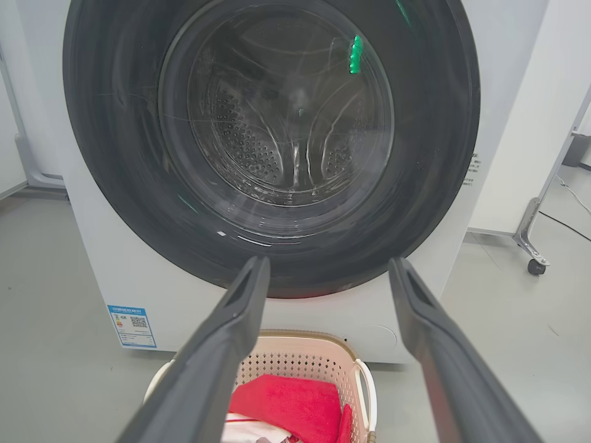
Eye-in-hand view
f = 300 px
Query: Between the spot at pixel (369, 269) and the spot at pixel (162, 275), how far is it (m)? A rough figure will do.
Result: ~0.29 m
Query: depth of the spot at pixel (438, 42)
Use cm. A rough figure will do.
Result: ~26 cm
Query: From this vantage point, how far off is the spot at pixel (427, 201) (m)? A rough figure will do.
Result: ~0.33 m
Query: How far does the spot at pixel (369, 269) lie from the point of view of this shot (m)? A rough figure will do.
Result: ~0.38 m
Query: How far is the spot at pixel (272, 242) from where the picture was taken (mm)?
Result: ~392 mm
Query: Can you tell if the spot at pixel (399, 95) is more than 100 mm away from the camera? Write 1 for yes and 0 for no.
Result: 1
